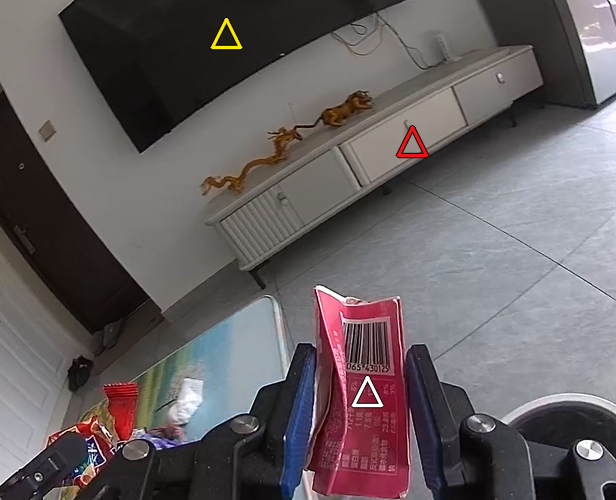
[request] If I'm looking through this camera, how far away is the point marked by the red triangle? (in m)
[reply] 1.56 m.
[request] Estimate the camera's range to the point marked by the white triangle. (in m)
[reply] 0.12 m.
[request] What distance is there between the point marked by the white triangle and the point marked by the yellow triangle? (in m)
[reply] 1.72 m.
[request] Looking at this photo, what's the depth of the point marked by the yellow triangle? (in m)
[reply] 1.43 m.
